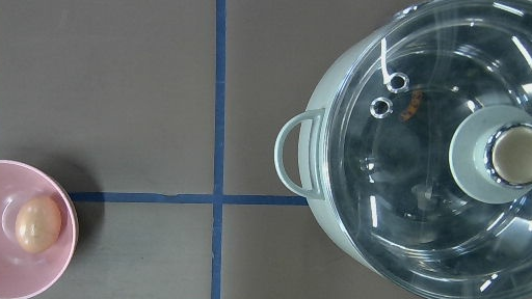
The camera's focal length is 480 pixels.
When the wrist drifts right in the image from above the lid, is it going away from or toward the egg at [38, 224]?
Away from
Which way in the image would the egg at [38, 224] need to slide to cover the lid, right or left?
Right
